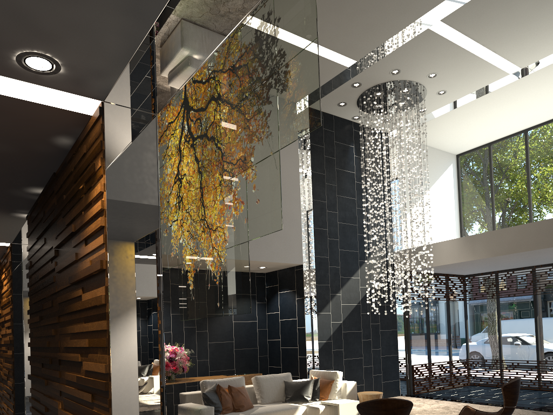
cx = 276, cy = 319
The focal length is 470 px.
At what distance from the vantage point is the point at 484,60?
782 centimetres

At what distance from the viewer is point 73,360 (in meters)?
3.10

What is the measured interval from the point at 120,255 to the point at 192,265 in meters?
1.92

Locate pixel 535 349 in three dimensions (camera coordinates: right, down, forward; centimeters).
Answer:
(585, 68, 1052)

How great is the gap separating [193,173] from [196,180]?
0.10m

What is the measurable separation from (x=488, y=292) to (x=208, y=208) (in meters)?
9.24

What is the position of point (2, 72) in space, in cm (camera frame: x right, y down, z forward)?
(-132, -119, 225)

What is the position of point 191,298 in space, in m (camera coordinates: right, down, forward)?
(-0.82, -0.20, 4.50)

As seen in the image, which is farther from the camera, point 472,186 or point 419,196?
point 472,186

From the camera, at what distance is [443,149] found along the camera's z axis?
1167 cm

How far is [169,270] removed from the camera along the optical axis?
871 cm

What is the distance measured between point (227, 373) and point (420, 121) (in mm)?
6770

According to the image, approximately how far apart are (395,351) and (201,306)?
22.7ft

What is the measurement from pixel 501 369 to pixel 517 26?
7193 millimetres

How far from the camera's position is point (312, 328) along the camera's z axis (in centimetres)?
899

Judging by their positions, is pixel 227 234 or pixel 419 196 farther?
pixel 419 196

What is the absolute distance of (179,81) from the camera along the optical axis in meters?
2.38

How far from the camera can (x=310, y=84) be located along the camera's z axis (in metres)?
3.02

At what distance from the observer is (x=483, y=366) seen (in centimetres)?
1146

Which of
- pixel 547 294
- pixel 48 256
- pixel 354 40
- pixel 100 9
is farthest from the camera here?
pixel 547 294

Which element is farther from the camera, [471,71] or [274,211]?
[471,71]

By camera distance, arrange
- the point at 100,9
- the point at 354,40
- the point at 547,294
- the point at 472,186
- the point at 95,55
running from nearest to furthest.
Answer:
the point at 100,9
the point at 95,55
the point at 354,40
the point at 547,294
the point at 472,186

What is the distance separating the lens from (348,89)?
28.2 feet
